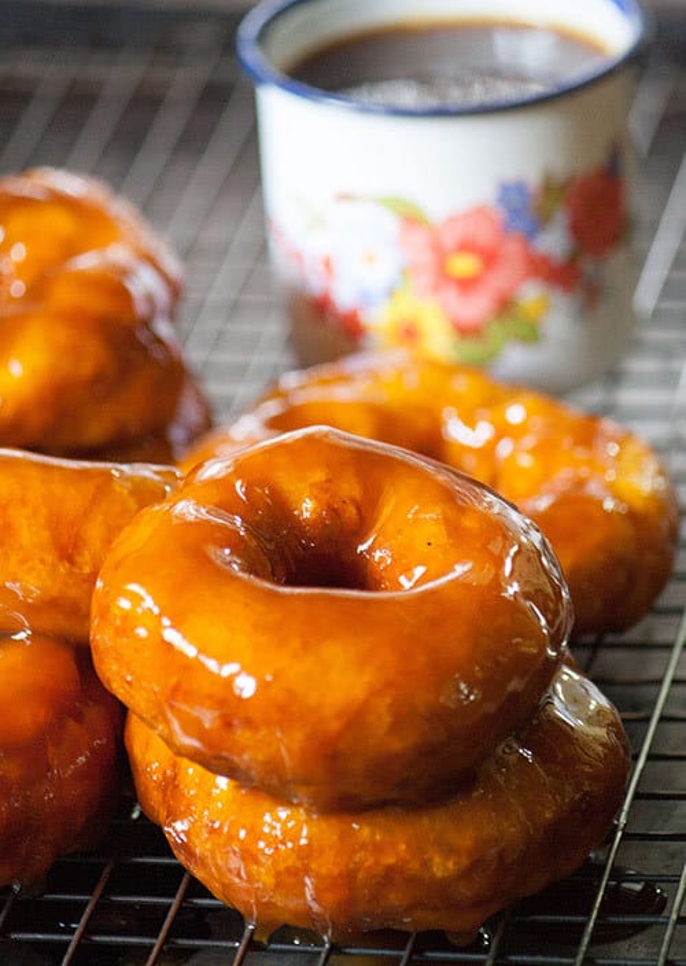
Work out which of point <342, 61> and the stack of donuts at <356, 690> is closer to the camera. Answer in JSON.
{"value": "stack of donuts at <356, 690>"}
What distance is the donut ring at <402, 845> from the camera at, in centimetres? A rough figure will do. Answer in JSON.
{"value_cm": 44}
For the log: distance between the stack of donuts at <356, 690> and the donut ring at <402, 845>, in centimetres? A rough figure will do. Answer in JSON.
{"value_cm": 4}
